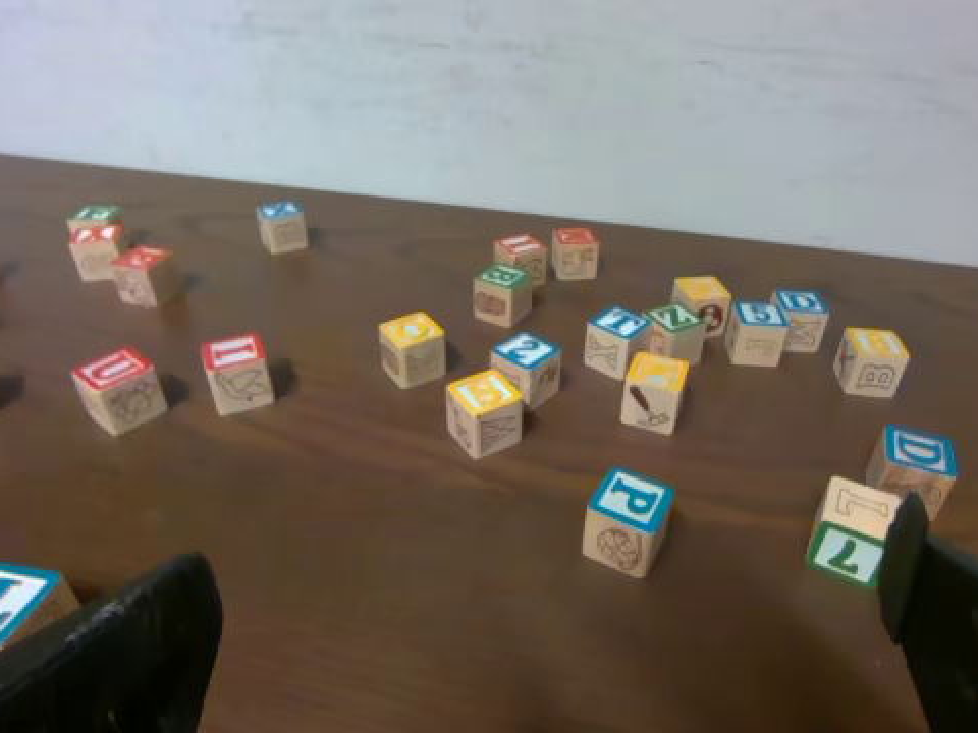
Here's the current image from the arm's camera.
Input: Please estimate the fingertips' distance from the green-edged block at (844, 552). Use inches. Return JSON.
Output: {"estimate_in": 9.0}
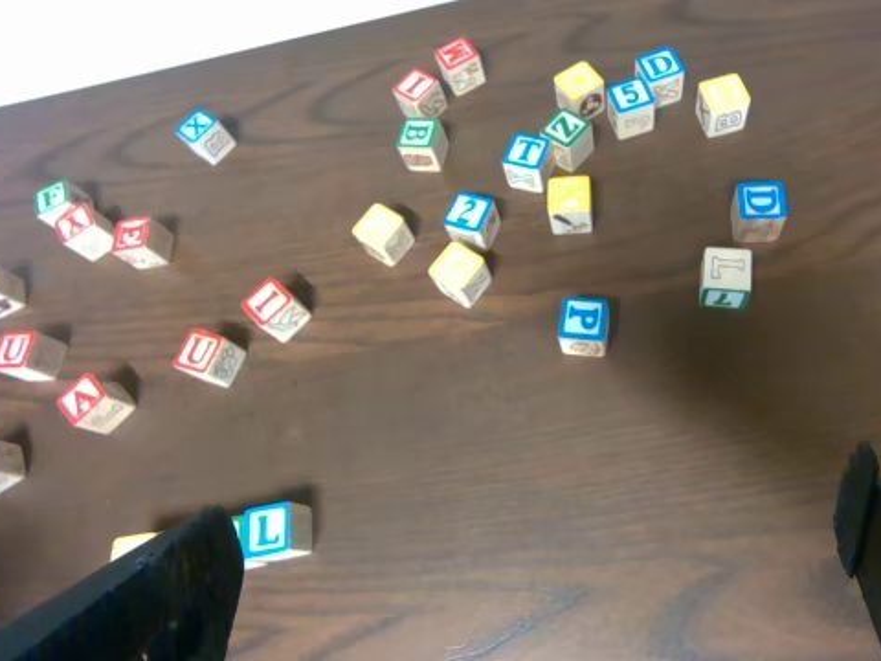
Input: Please estimate the fingertips' distance from the yellow block at (566, 186). Use inches. Return JSON.
Output: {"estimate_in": 14.3}
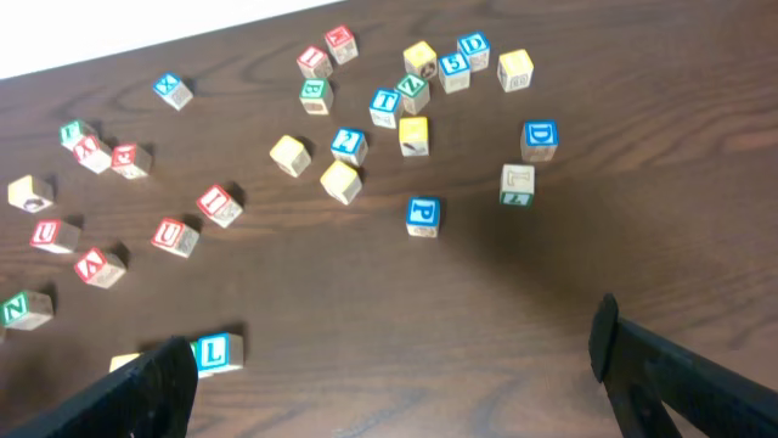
Input: Please estimate the fingertips' distance from the yellow block at (411, 123). Use inches. Return JSON.
Output: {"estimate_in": 14.3}
